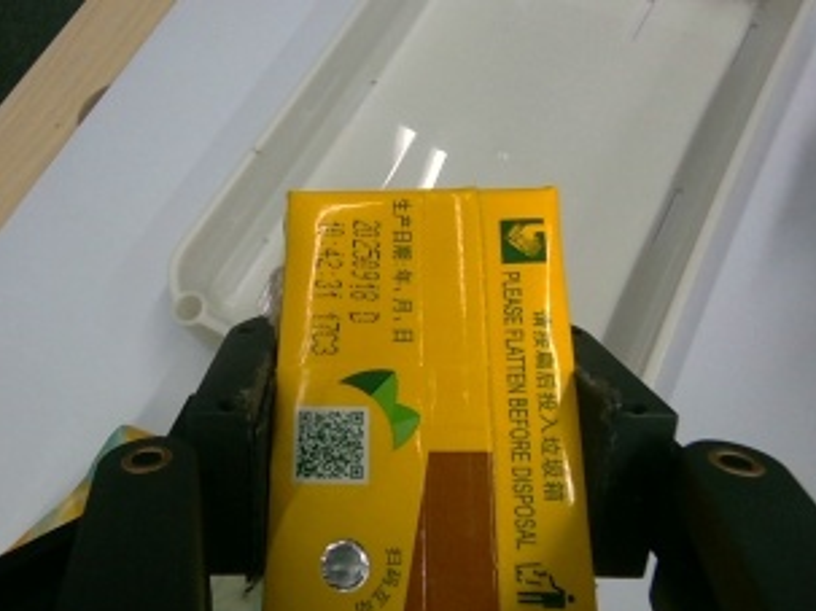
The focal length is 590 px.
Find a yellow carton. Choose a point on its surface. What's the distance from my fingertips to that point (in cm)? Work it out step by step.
Where the fingertips would meet: pixel (402, 362), depth ≈ 11.4 cm
Yellow carton: pixel (429, 545), depth ≈ 7.5 cm
Forward = object depth − fingertip depth = 7.5 − 11.4 = -3.9 cm
Right of the fingertips ≈ 0.0 cm
Down from the fingertips ≈ 2.1 cm
Distance = √(forward² + right² + down²) = √((-3.9)² + 0.0² + 2.1²) = 4.4 cm
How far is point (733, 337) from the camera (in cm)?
25.9
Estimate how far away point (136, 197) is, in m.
0.331
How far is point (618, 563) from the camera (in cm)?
7.9
